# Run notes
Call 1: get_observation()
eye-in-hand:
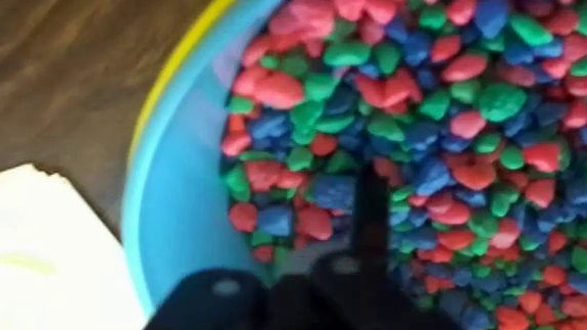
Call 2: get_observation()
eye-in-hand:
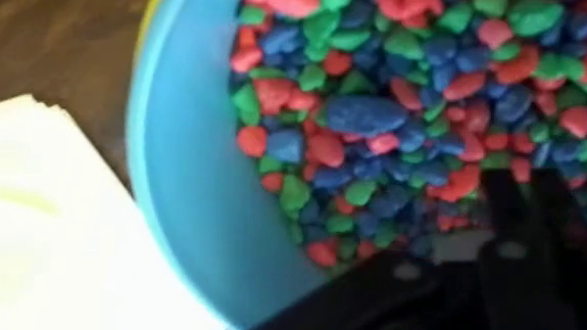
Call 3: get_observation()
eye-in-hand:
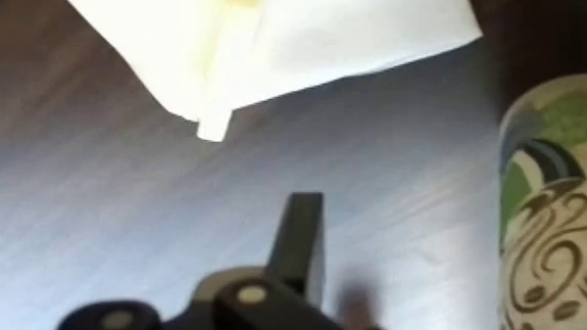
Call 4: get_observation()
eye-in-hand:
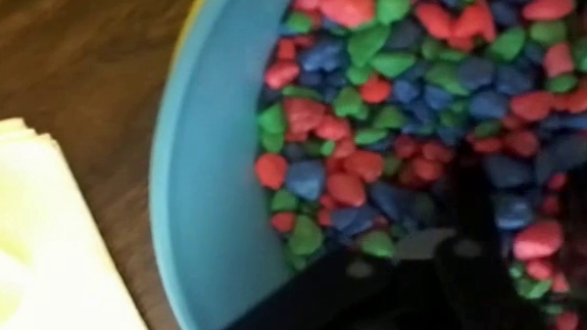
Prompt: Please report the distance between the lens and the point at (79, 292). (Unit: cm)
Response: 24.3 centimeters.

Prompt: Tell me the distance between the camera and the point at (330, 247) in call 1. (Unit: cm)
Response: 18.8 centimeters.

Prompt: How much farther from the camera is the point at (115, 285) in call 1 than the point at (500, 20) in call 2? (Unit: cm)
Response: 12.6 centimeters.

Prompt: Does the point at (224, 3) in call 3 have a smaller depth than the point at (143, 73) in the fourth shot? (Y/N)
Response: N.

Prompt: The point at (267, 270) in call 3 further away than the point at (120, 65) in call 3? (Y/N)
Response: N.

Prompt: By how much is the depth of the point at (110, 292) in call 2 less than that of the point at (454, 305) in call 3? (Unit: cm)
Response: 13.1 centimeters.

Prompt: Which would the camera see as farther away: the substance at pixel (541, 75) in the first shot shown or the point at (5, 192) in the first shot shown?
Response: The point at (5, 192) in the first shot shown.

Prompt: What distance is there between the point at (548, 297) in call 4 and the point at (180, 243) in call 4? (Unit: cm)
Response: 9.2 centimeters.

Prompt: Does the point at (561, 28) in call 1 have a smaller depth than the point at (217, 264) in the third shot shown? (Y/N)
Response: Y.

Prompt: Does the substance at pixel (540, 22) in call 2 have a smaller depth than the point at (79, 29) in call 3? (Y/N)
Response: Y.

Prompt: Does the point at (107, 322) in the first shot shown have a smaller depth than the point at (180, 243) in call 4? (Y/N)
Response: N.

